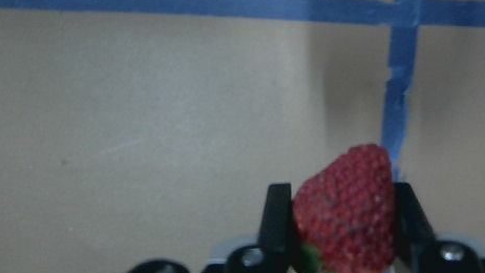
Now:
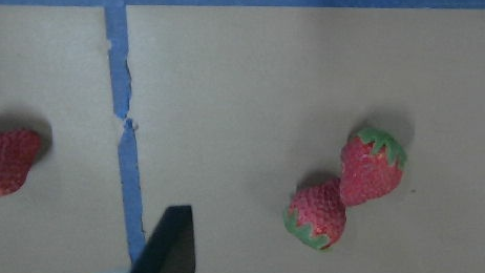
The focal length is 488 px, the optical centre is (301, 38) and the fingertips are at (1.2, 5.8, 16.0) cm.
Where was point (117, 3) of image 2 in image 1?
[408, 22]
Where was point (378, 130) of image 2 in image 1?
out of view
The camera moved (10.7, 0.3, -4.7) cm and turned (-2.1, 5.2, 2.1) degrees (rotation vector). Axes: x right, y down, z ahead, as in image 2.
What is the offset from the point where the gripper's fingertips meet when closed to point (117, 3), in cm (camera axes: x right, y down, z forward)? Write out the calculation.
Match in image 1: (408, 22)
Lens distortion: small
Corrected for the turn = (408, 22) rotated by (2.1, -5.2, -2.1) degrees = (362, 1)
Parallax in x = 362 - 117 = 245 px
Pixels from centre = 362 - 301 = 61 px
Depth = (focal length * move right - pixels from centre * move ahead) / parallax = (488 * 10.7 - 61 * (-4.7)) / 245 = (5221.6 - (-286.7)) / 245 = 5508.3 / 245 = 22.5 cm
Right of the camera = (x - centre x) * depth / focal length = (117 - 301) * 22.5 / 488 = -8.5 cm
Down from the camera = (y - centre y) * depth / focal length = (3 - 38) * 22.5 / 488 = -1.6 cm
Offset = (right, down, depth) - fingertips = (-8.5, -1.6, 22.5) - (1.2, 5.8, 16.0) = (-9.7, -7.4, 6.5) cm
Would the fingertips close on that exact spot? no
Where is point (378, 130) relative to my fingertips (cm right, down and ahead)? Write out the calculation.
Match in image 1: out of view, so can't triangulate
Depth by eye ~ 23.9 cm
Right of the camera = (x - centre x) * depth / focal length = (378 - 301) * 23.9 / 488 = 3.8 cm
Down from the camera = (y - centre y) * depth / focal length = (130 - 38) * 23.9 / 488 = 4.5 cm
Offset = (right, down, depth) - fingertips = (3.8, 4.5, 23.9) - (1.2, 5.8, 16.0) = (2.6, -1.3, 7.9) cm
Would the fingertips close on that exact spot? no
